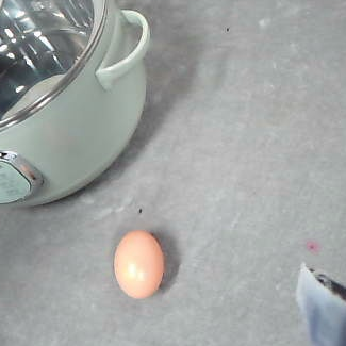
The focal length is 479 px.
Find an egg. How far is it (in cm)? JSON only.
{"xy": [138, 265], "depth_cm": 39.4}
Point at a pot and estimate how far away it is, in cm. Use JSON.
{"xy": [23, 70], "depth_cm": 53.0}
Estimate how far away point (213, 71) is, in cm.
51.3
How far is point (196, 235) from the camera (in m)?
0.432
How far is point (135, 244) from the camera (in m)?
0.405
